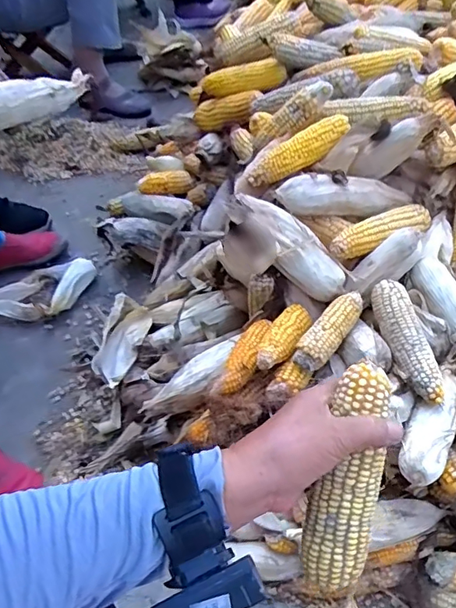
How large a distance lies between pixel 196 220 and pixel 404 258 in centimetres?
48.6

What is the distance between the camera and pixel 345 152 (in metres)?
0.758

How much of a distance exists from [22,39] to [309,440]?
1752 mm

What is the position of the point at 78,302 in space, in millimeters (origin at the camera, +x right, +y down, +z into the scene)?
(-295, 6, 1092)

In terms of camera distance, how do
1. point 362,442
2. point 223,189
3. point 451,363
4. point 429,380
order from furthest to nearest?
point 223,189 > point 451,363 > point 429,380 > point 362,442

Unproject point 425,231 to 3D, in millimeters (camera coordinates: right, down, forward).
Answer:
(302, -108, 760)

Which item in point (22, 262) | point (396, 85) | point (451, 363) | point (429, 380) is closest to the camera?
point (429, 380)

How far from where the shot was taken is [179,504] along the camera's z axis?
28.1cm

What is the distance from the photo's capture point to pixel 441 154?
0.747 metres

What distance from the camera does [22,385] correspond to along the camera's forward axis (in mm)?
952

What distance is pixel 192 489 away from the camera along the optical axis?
0.286 metres

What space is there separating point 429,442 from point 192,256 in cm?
60.9

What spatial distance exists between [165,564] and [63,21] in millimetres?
1690

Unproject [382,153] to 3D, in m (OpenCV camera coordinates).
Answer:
(0.235, -0.220, 0.782)

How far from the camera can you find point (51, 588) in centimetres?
26.5

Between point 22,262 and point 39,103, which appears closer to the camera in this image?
point 39,103

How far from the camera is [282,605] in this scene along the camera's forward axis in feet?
2.080

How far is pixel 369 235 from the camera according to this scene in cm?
70.5

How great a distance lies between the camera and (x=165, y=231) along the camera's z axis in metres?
1.080

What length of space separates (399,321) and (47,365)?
2.136 feet

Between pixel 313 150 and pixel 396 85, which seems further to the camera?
pixel 396 85

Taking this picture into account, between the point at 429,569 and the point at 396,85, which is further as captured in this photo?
the point at 396,85

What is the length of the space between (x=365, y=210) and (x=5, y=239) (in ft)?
2.364
